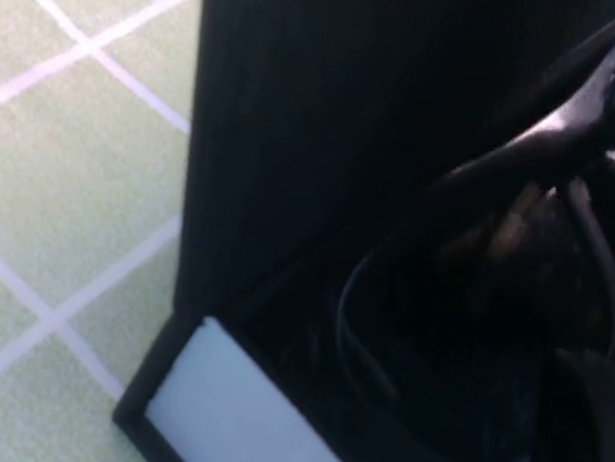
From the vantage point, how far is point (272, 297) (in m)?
0.127

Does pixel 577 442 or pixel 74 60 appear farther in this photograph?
pixel 74 60

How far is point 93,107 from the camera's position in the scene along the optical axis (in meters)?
0.171

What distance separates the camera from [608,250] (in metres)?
0.146

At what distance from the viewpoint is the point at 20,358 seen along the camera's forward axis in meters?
0.139

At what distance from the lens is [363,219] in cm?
13.6

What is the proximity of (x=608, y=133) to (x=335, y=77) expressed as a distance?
0.073 meters

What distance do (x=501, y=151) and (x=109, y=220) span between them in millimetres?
67

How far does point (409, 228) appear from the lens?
0.463 ft

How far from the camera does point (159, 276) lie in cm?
15.6

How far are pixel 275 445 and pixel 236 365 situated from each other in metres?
0.013

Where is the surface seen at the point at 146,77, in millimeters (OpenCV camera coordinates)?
(-31, -30, 180)

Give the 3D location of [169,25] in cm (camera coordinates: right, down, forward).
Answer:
(-2.8, -4.2, 19.0)

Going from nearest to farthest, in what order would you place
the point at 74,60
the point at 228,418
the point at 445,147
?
the point at 228,418 → the point at 445,147 → the point at 74,60

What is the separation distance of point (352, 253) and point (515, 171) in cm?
3.4

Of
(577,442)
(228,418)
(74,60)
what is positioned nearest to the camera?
(577,442)

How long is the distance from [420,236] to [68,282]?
0.057 metres

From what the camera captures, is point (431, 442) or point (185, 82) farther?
point (185, 82)

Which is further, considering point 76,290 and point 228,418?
point 76,290

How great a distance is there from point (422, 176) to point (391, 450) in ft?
0.142

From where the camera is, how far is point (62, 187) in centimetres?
15.9

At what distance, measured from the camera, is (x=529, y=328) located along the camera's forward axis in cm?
13.7

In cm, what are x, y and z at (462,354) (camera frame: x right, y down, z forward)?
(2.2, 1.7, 13.2)
